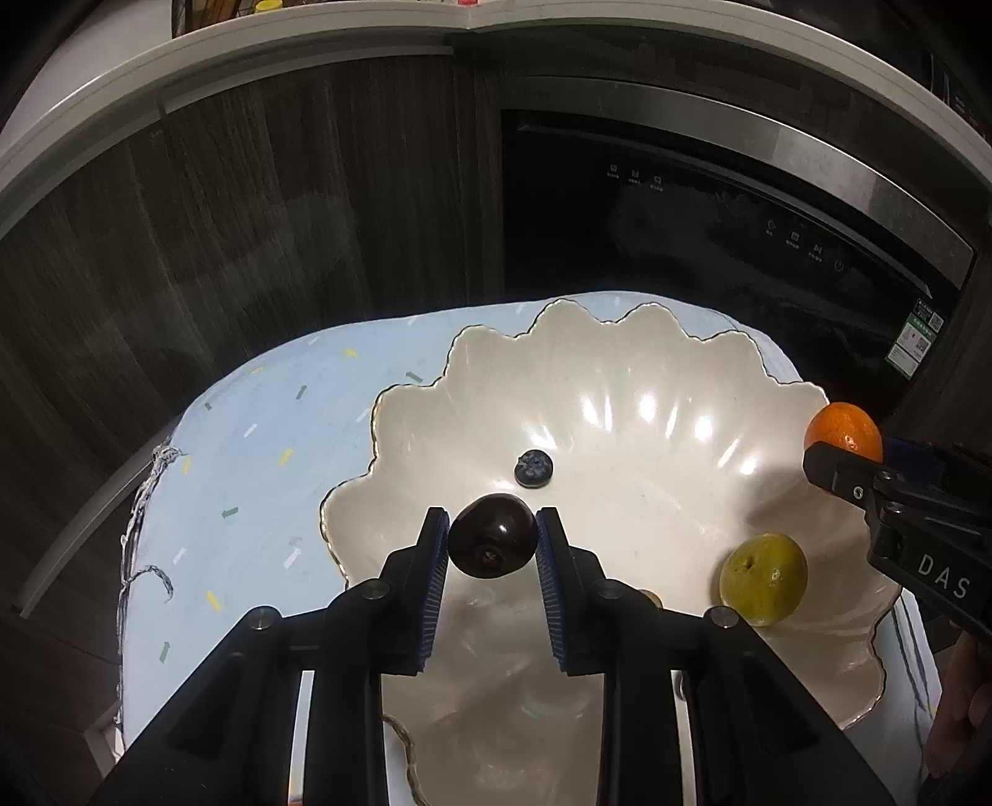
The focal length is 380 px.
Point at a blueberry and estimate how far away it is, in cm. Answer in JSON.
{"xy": [534, 467], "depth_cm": 21.0}
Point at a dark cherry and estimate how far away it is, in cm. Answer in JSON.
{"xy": [493, 537], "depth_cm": 10.4}
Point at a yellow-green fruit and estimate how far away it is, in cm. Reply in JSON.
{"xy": [763, 578], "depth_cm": 12.9}
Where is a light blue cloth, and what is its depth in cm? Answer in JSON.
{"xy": [261, 472], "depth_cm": 23.0}
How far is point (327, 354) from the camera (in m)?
0.311
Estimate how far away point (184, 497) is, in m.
0.210
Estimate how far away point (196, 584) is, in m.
0.171
